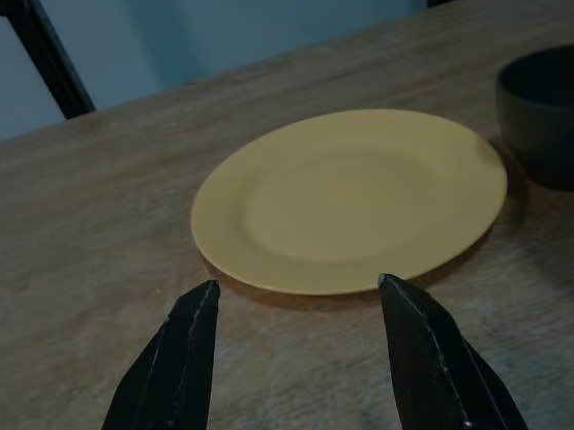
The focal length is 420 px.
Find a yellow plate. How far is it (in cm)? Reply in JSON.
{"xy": [351, 198], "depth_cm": 29.2}
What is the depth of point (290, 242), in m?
0.269
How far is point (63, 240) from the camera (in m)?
0.326
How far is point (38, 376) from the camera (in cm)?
22.7
